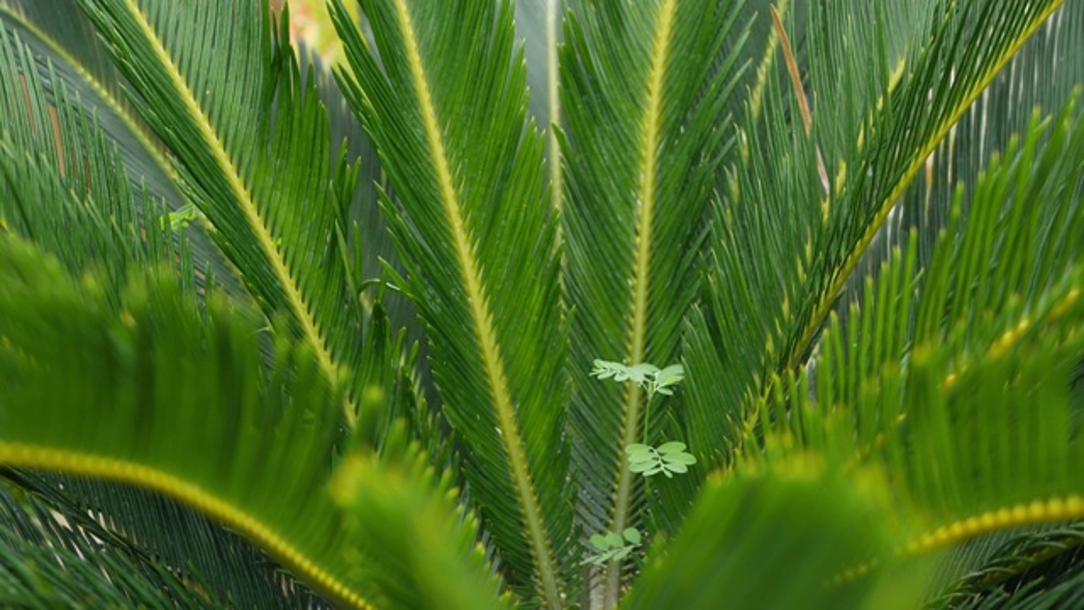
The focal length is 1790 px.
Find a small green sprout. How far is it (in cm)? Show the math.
Pixel: (652, 385)
Edge pixels: (636, 365), (669, 476)
Apparent size = sqrt((669 - 636)**2 + (476 - 365)**2) = 116 px
Actual size ~ 7.5 cm
Distance from the camera = focal length * actual size / apparent size = 1790 * 7.5 / 116 = 115.7 cm
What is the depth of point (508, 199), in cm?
120.7
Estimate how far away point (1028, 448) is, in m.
0.833
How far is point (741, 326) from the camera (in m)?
1.172
